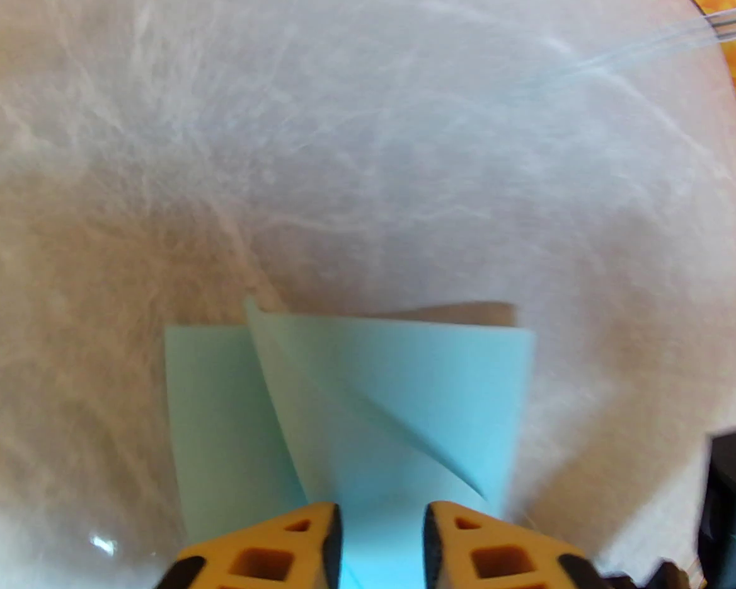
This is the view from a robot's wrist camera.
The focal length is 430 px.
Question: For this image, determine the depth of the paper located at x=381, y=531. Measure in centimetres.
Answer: 10.5 cm

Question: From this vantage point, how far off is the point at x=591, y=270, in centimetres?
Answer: 14.3 cm

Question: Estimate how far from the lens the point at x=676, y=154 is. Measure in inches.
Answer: 7.4 in

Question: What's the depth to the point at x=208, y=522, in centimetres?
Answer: 8.6 cm

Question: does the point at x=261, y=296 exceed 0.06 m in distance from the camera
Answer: yes

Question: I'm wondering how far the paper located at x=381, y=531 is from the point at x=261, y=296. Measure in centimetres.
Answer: 7.2 cm

